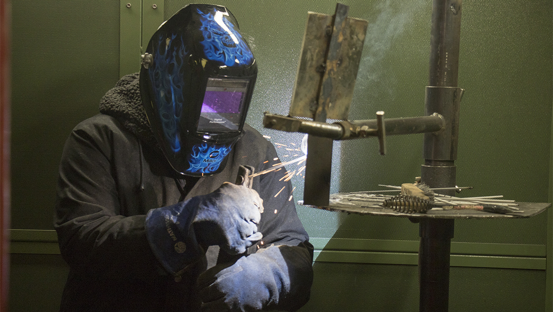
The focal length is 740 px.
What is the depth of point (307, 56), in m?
1.191
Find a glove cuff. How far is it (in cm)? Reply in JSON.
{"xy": [173, 236], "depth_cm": 140.8}
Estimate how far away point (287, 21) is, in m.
1.815
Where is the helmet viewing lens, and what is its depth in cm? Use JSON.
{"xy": [222, 105], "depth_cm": 154.2}
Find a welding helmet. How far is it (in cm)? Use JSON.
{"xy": [198, 87], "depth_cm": 149.1}
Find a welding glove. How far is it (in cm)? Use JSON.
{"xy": [204, 226], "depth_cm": 140.0}
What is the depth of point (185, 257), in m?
1.414
